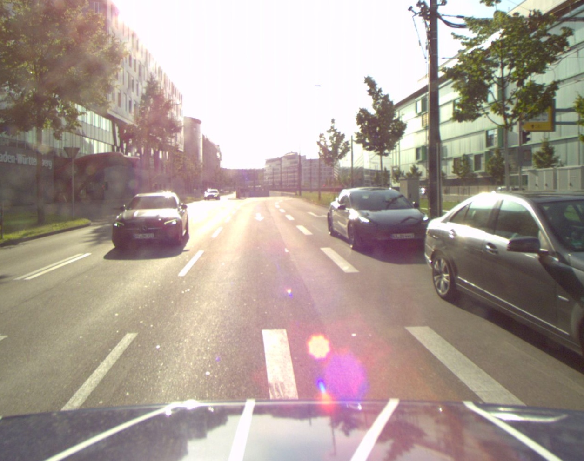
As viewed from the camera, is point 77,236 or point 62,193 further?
point 62,193

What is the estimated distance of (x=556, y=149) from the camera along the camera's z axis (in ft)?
163

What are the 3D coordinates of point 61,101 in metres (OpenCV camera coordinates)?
(-10.27, -5.71, 17.36)

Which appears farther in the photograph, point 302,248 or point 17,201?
point 17,201

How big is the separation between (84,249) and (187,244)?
115 inches

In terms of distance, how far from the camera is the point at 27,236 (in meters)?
13.9

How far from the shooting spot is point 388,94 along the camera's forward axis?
65.5 ft

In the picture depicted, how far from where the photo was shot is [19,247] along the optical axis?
12342 mm

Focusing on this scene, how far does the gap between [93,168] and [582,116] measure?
45.8 metres

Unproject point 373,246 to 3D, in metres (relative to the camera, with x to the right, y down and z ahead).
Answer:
(1.72, 0.31, 9.54)

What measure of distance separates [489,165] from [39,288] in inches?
2438

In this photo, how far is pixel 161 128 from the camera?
1373 inches

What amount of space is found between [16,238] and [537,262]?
15.2 metres

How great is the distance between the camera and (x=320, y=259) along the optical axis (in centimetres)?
968

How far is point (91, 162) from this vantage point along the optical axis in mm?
44181

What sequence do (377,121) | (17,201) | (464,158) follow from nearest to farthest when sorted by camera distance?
(377,121)
(17,201)
(464,158)

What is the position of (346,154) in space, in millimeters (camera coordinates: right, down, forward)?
(4022, -5884, 32488)

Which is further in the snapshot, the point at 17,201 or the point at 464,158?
the point at 464,158

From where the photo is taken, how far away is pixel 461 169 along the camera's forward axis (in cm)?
7030

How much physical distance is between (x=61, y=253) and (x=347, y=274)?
7.94 metres

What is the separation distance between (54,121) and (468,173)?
63.8m

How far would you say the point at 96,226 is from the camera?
18.8 meters

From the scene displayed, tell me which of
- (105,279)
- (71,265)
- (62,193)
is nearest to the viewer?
(105,279)
